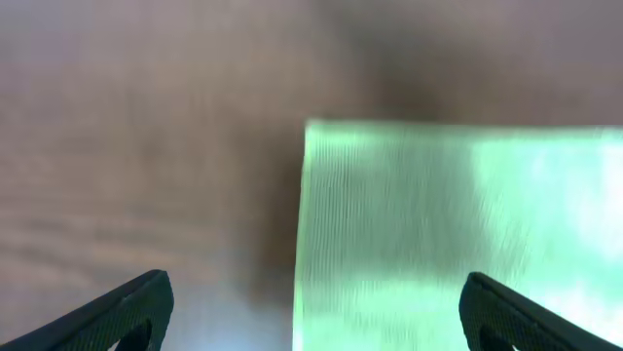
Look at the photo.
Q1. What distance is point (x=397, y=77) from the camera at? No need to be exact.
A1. approximately 19 centimetres

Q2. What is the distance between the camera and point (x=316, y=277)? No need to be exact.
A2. approximately 17 centimetres

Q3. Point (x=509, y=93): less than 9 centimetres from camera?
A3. nope

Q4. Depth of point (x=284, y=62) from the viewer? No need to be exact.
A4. approximately 20 centimetres

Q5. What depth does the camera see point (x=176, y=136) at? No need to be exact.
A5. approximately 18 centimetres

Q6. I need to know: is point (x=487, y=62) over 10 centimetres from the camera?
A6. yep

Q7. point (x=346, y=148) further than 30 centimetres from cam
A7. nope

